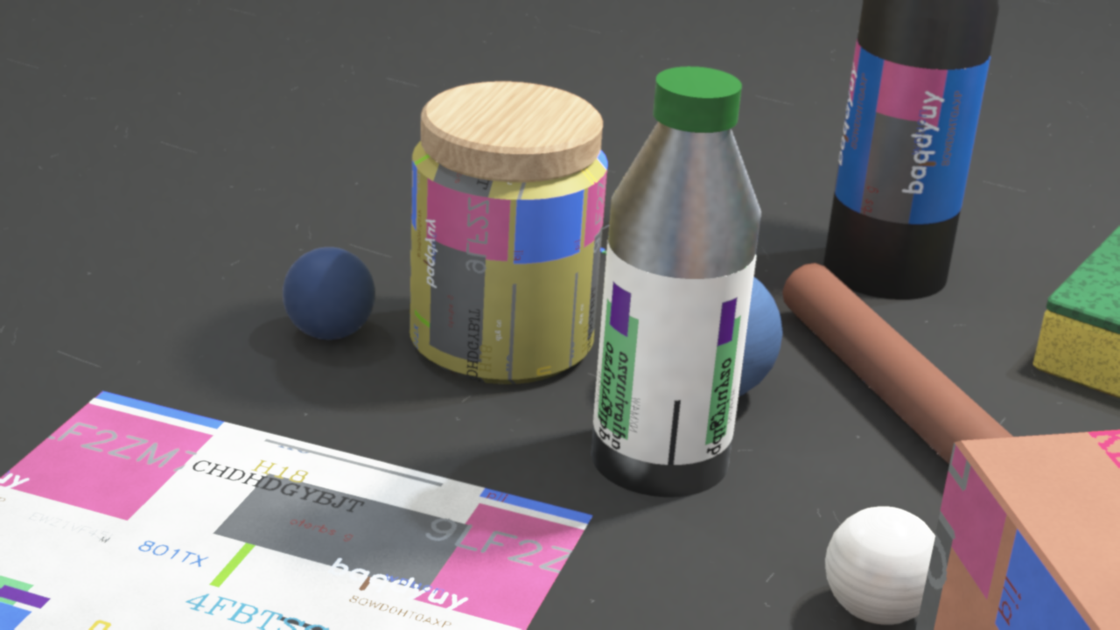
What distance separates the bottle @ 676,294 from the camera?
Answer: 59.3 cm.
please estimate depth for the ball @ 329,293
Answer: 70.0 cm.
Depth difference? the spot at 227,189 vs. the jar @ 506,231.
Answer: 19.3 cm.
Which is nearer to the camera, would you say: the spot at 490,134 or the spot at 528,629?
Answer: The spot at 528,629.
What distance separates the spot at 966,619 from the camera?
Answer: 28.8 cm.
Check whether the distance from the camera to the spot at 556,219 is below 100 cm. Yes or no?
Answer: Yes.
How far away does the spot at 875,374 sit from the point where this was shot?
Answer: 69.5 cm.
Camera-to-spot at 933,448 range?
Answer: 66.8 cm.
